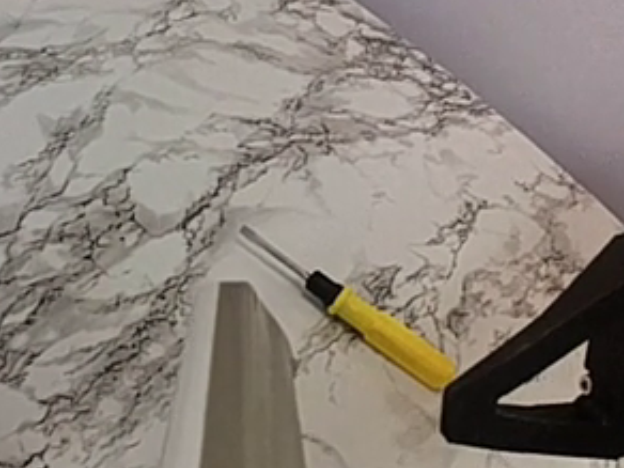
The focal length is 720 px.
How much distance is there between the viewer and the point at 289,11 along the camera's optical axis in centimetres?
66.5

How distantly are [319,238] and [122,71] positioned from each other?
18.5cm

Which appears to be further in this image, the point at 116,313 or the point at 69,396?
the point at 116,313

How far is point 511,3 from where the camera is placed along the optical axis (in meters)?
0.693

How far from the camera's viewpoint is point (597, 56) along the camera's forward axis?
2.171 feet

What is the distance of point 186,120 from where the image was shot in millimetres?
482

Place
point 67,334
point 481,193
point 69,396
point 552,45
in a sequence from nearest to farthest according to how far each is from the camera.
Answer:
point 69,396 < point 67,334 < point 481,193 < point 552,45

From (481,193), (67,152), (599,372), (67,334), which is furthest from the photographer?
(481,193)

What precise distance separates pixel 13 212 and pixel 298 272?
166 mm

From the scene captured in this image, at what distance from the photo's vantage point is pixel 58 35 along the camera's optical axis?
0.492m

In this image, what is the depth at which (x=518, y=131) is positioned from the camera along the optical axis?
690 millimetres

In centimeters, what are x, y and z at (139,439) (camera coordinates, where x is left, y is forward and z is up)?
(7.6, 30.7, -9.2)

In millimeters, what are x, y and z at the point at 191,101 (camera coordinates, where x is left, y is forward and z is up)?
(84, 499, 94)

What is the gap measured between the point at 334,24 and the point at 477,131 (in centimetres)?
17.2

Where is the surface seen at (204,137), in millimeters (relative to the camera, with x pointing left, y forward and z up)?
(72, 476, 64)

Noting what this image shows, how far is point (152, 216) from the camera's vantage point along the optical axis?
0.406 meters

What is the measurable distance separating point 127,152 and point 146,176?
23mm

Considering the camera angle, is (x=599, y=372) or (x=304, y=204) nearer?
(x=599, y=372)

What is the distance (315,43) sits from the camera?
0.639 meters

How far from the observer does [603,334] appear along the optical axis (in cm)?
19.4

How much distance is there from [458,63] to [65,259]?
0.522 m

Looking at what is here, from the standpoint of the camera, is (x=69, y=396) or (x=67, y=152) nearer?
(x=69, y=396)

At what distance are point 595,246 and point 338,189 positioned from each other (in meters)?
0.256
